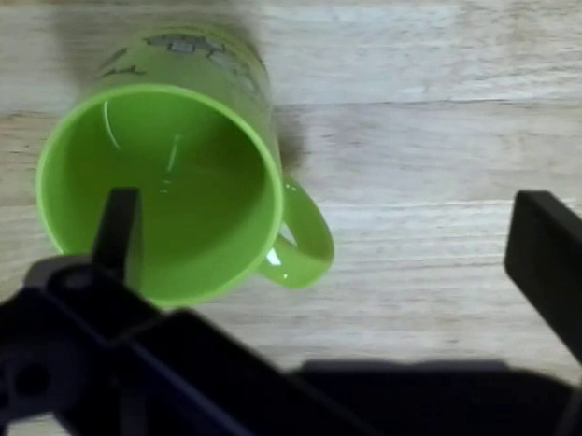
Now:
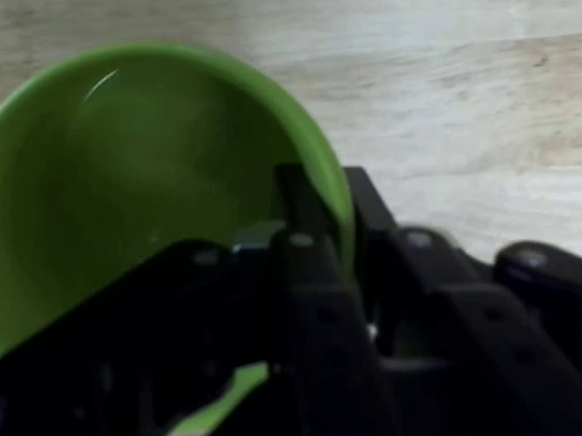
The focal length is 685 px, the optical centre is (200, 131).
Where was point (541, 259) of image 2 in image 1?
on the gripper
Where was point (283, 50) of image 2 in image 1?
[62, 99]
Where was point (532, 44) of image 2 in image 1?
hidden
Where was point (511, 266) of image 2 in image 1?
on the gripper
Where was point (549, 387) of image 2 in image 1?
on the gripper
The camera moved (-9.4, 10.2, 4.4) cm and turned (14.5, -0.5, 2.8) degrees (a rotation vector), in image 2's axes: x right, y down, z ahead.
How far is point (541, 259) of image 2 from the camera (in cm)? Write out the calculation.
Same point in image 1: it moves with the camera, so can't triangulate
Estimated depth ≈ 11.9 cm
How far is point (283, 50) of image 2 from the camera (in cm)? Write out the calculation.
Same point in image 1: (62, 99)
Lens distortion: small
With the camera's turn undone = (62, 99) rotated by (-14.5, 0.5, -2.8) degrees = (68, 281)
Shift in y = 281 − 50 = 231 px
Pixels from centre = 281 − 131 = 150 px
Depth = (focal length × move down − pixels from centre × move ahead) / shift = (685 × 10.2 − 150 × 4.4) / 231 = (6987 − 660) / 231 = 6327 / 231 = 27.4 cm
